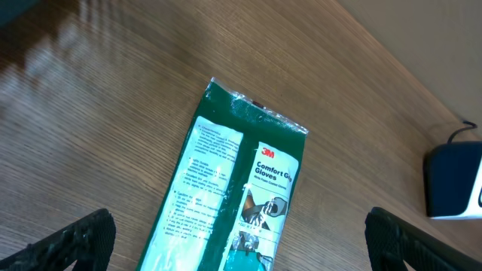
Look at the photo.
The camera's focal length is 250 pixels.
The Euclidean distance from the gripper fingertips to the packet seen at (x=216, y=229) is 14.7 cm.
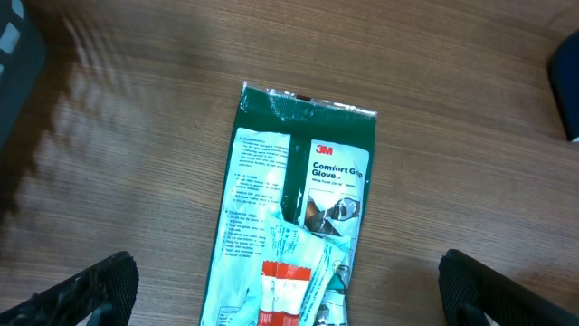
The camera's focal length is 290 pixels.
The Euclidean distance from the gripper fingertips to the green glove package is 17.2 cm.
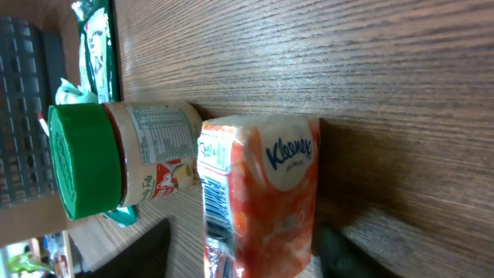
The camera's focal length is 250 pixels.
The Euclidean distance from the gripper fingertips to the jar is 7.9 cm.
